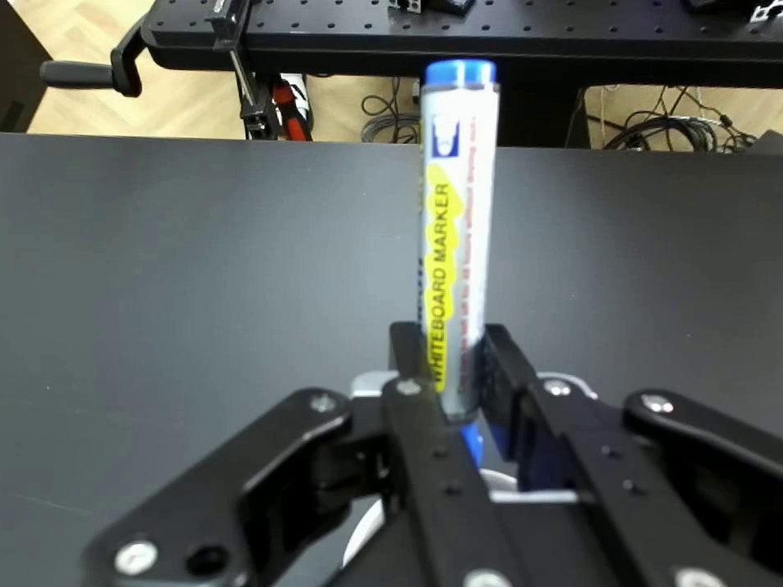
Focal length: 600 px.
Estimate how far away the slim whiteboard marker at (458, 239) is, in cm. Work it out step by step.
Real span ≈ 1.7 cm
Edges: (422, 237), (489, 241)
Span in pixels = sqrt((489 - 422)^2 + (241 - 237)^2) = 67 px
Depth = focal length * real span / span in pixels = 600 * 1.7 / 67 = 15.2 cm
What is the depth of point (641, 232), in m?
0.40
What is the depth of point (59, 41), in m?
1.84
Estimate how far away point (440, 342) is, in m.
0.16
